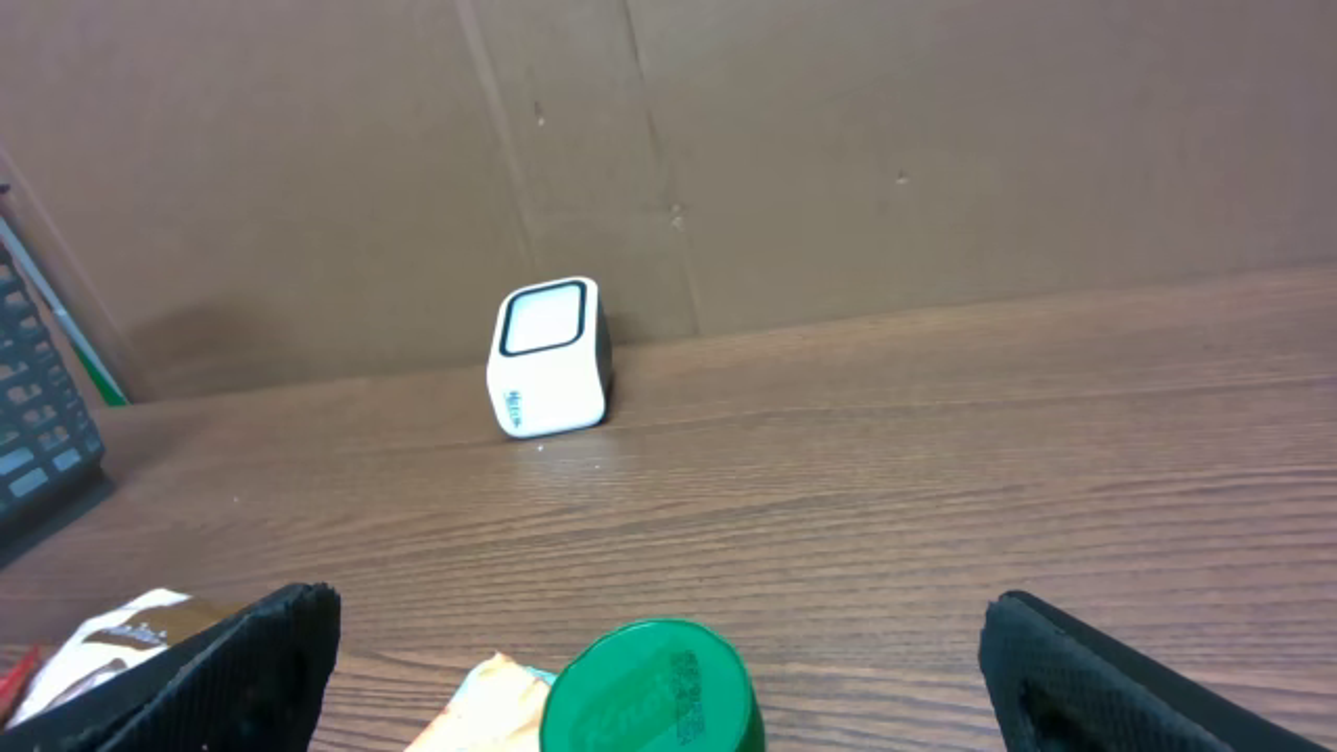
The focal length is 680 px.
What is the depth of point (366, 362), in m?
0.781
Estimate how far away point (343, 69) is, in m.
0.616
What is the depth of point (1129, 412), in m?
0.397
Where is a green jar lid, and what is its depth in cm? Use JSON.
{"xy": [652, 692], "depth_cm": 20.4}
